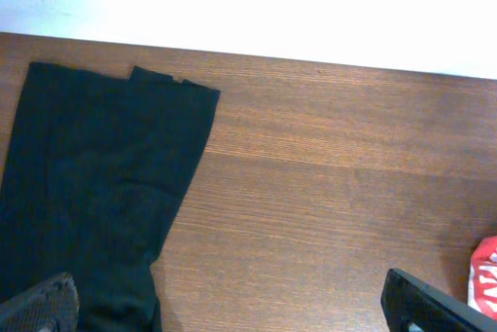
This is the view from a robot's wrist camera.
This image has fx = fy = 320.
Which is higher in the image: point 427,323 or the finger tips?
In the image, the finger tips appear higher than point 427,323.
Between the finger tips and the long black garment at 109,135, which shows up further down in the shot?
In the shot, the finger tips appear further down.
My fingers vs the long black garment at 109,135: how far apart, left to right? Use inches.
Roughly 6 in left.
